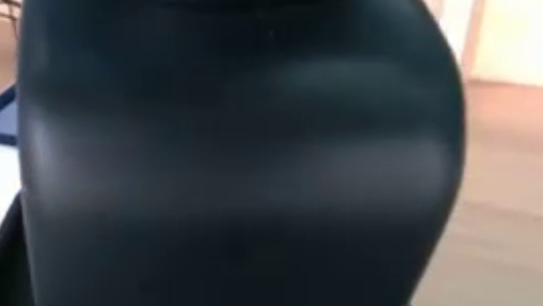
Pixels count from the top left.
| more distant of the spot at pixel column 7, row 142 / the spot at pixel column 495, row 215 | the spot at pixel column 495, row 215 |
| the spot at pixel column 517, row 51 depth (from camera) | 58.4 cm |
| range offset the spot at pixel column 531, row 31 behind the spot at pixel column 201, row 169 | 52.3 cm |
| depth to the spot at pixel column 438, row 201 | 5.9 cm |
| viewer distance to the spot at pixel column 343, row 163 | 5.5 cm |
